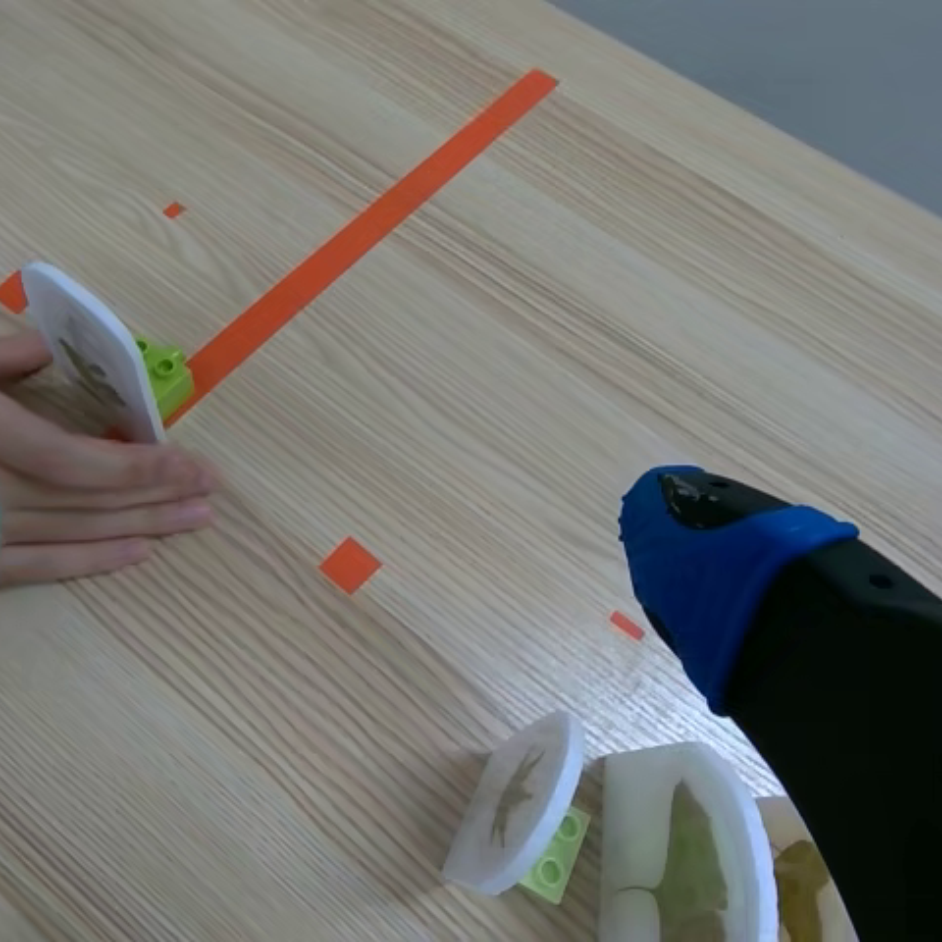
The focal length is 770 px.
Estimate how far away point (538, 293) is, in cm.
40.4
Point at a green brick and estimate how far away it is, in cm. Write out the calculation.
Position in the image: (548, 884)
Opposite edges: (538, 893), (584, 813)
Apparent size = √((584 - 538)² + (893 - 813)²) = 92 px
True size ≈ 3.4 cm
Depth = focal length × true size / apparent size = 770 × 3.4 / 92 = 28.5 cm
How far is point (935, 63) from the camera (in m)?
1.043
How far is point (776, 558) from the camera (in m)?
0.085
